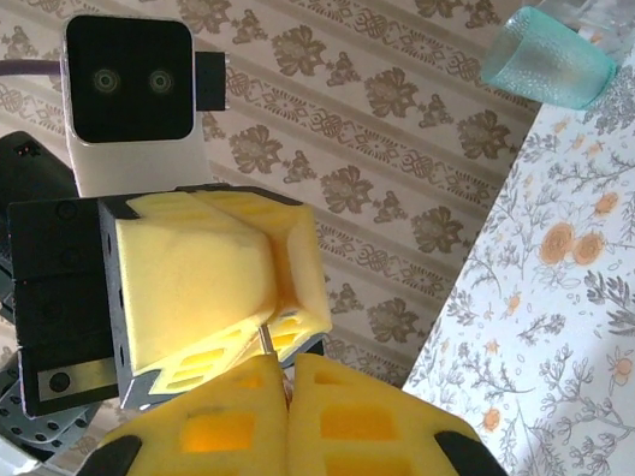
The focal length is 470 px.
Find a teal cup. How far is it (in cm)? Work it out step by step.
Pixel: (538, 60)
Edge pixels: (496, 37), (596, 97)
Apparent span = sqrt((596 - 496)**2 + (97 - 37)**2) = 117 px
True span ~ 11.1 cm
Distance = focal length * true span / apparent span = 470 * 11.1 / 117 = 44.6 cm
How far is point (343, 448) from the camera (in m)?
0.06
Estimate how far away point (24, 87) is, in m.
0.63
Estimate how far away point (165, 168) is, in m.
0.17
